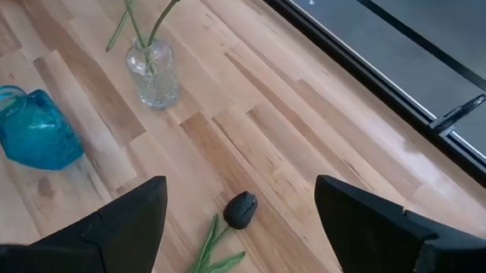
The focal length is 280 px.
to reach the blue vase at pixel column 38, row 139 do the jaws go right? no
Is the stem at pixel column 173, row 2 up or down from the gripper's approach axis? up
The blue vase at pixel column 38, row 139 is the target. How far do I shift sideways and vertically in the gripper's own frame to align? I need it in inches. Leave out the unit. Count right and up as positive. -8.3, -2.0
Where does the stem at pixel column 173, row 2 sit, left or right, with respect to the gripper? left
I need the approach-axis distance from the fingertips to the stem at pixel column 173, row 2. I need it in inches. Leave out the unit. 8.4
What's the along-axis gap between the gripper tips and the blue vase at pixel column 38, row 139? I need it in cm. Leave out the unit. 19.0
